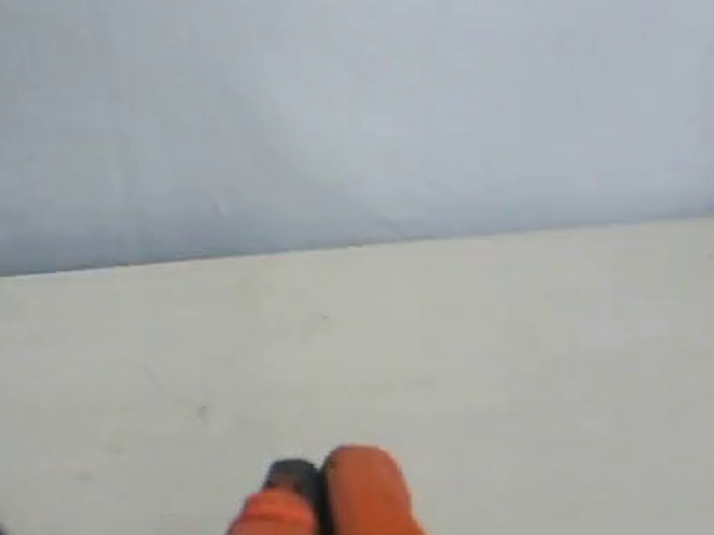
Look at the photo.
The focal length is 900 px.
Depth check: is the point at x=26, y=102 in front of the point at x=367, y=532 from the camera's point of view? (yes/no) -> no
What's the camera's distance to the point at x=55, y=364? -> about 62.5 centimetres
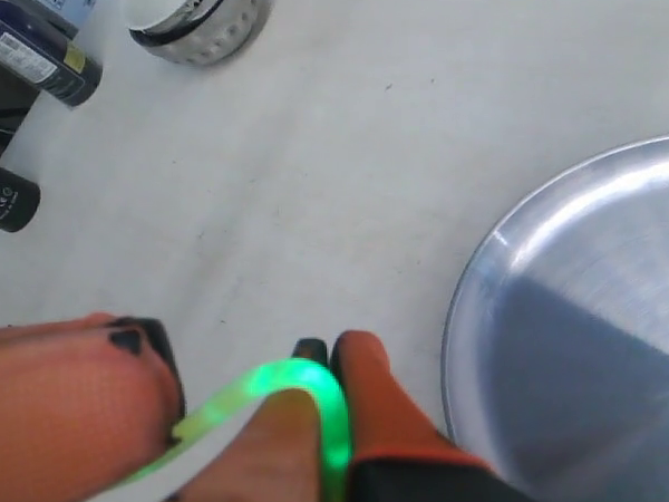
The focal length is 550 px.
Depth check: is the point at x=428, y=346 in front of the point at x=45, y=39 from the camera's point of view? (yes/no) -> yes
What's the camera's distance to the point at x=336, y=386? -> about 9.7 centimetres
